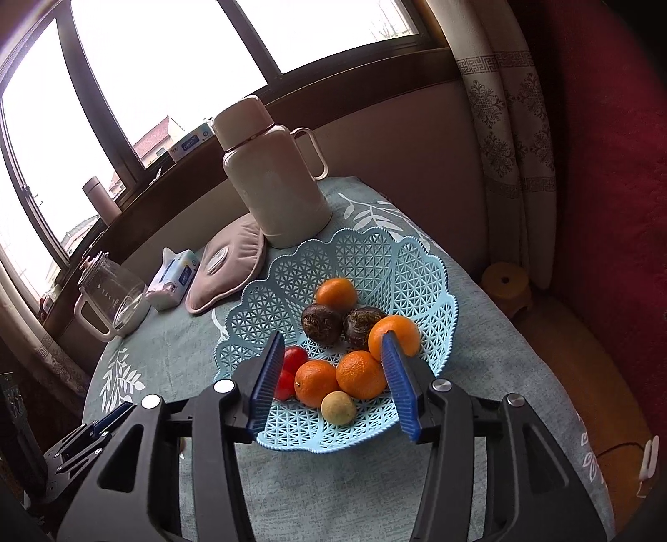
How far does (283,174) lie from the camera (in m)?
0.355

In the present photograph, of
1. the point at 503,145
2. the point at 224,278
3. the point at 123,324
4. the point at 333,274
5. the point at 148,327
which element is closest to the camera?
the point at 333,274

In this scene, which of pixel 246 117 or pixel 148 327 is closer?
pixel 246 117

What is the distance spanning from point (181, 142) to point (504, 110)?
85.1cm

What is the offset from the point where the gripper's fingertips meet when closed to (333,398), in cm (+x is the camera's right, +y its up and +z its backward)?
(0.1, -5.2, -3.7)

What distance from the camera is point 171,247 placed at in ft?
2.082

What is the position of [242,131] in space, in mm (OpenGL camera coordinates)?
(-127, 204, -313)

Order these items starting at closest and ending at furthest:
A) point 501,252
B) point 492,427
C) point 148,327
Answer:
point 492,427 → point 148,327 → point 501,252

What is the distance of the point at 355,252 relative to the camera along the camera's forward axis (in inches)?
10.74

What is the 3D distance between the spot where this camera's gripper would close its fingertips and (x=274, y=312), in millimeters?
163

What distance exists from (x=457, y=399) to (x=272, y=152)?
14.24 inches

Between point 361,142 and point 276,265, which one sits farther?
point 361,142

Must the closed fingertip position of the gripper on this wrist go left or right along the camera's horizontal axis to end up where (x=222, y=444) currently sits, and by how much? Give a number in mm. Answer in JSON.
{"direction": "left", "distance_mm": 29}

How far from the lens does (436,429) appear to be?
0.205 feet

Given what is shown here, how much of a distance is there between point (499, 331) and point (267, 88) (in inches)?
30.41

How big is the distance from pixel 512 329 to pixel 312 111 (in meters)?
0.617

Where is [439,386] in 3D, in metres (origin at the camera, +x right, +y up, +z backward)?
(0.036, -0.038, -0.074)

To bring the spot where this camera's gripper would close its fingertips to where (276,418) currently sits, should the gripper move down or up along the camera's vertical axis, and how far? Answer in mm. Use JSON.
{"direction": "down", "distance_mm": 81}

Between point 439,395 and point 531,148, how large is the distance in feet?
2.692

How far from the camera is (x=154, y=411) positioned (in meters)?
0.059

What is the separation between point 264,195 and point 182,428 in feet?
1.160

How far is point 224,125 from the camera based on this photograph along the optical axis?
30.7 centimetres

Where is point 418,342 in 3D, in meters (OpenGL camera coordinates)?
(0.064, -0.050, -0.174)

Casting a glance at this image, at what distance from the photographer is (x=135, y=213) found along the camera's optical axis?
1.804 feet

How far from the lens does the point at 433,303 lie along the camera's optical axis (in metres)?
0.192

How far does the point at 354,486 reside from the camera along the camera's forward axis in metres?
0.138
